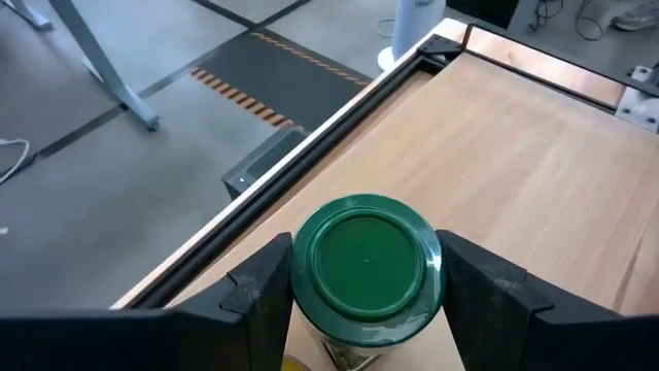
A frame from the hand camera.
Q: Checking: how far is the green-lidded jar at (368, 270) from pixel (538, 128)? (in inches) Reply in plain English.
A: Estimated: 10.3 inches.
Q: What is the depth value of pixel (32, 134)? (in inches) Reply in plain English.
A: Looks like 64.1 inches.
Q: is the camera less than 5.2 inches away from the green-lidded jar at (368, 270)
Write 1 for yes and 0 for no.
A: 1
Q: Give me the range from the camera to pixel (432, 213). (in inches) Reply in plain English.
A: It's roughly 9.2 inches from the lens.
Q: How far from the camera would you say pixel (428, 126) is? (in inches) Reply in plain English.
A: Its depth is about 11.2 inches.
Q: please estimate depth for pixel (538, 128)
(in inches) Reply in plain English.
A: I'd say 11.0 inches.
